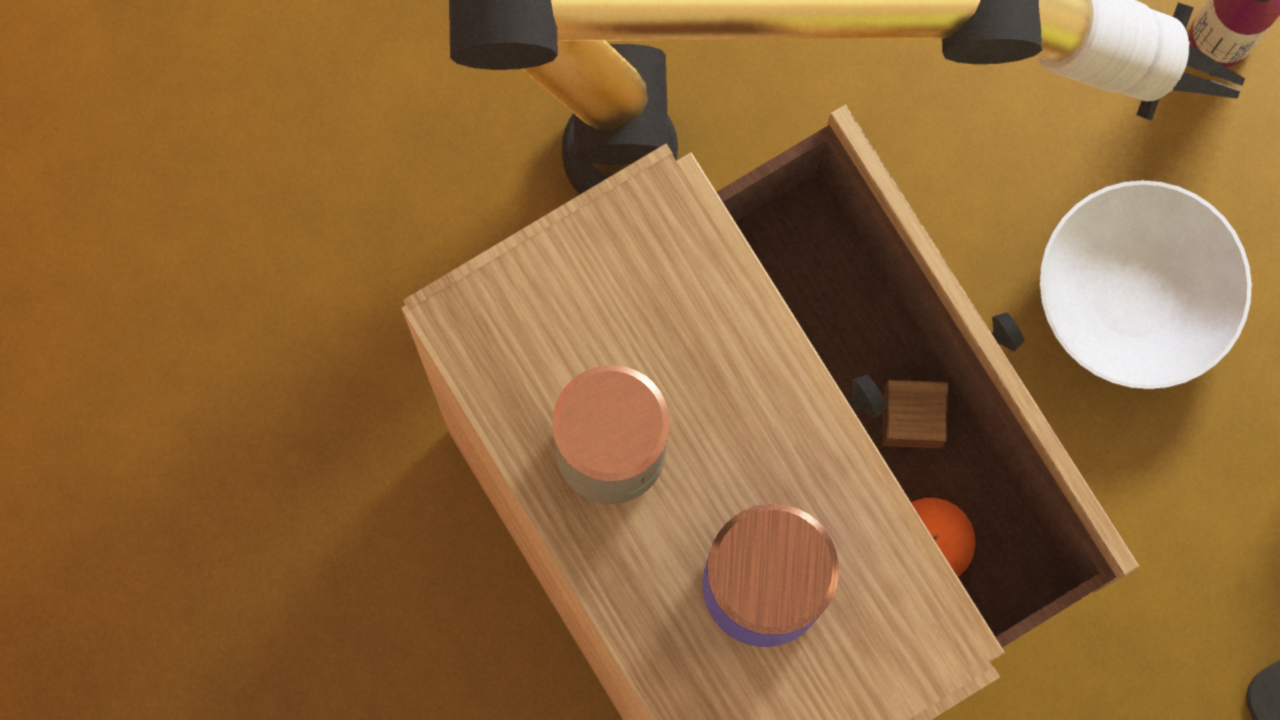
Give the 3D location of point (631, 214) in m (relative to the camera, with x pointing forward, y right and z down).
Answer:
(1.880, -0.005, -0.088)

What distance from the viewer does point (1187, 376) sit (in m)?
2.38

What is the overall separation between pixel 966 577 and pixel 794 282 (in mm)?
236

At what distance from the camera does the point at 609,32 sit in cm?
202.5

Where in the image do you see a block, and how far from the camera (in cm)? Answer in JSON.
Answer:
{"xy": [915, 414], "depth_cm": 209.8}

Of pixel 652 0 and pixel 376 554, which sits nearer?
pixel 652 0

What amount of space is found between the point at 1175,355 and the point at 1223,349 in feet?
0.16

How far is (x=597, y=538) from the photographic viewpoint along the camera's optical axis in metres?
1.85

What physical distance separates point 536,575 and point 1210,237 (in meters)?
0.59

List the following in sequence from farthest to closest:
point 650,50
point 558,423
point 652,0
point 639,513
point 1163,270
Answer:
point 1163,270, point 650,50, point 652,0, point 639,513, point 558,423

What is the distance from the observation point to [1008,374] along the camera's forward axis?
79.36 inches

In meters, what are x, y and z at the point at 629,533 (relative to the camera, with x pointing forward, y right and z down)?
(1.849, -0.006, 0.104)

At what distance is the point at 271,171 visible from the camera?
8.060ft

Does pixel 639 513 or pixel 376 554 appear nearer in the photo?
pixel 639 513

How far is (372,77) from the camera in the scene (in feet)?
8.10

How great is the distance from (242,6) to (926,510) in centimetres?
75.4

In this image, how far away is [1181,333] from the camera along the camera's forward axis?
2.43 metres

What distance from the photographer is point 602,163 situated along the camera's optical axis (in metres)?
2.32
